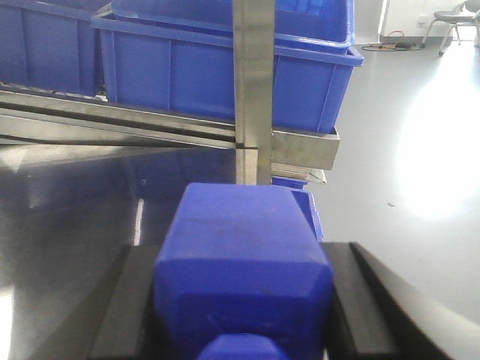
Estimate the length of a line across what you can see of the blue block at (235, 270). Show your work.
Real span ≈ 3.9 cm
Opposite edges: (155, 270), (332, 272)
Span in pixels = √((332 - 155)² + (272 - 270)²) = 177 px
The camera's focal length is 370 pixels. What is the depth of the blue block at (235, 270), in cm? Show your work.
Distance = focal length × real span / span in pixels = 370 × 3.9 / 177 = 8.2 cm
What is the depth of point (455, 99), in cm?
293.8
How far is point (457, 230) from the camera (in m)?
1.56
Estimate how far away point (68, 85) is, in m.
0.76
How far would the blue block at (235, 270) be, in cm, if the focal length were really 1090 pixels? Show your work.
Distance = focal length × real span / span in pixels = 1090 × 3.9 / 177 = 24.0 cm
